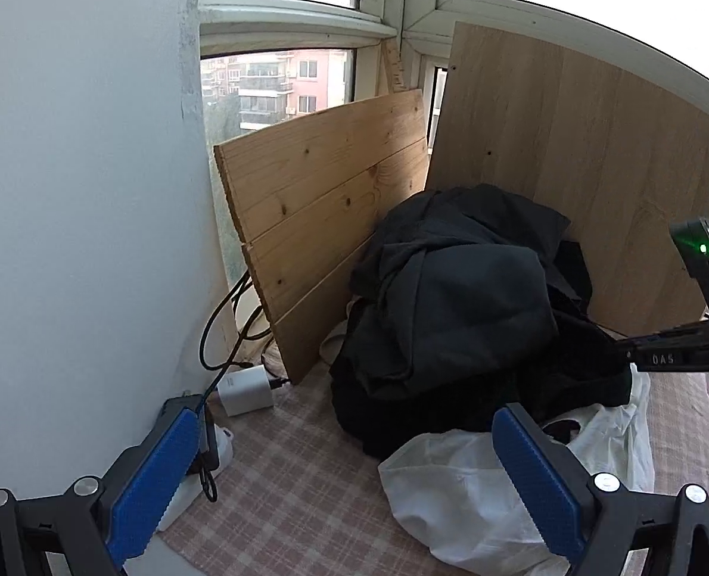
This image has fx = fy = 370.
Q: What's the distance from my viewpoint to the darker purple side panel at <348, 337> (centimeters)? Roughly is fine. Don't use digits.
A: Not visible
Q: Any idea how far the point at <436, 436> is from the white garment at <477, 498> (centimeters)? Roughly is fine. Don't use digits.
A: Seven centimetres
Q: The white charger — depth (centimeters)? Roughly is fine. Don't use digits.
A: Thirty-five centimetres
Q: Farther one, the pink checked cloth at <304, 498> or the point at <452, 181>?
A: The point at <452, 181>
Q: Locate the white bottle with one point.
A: White bottle not found
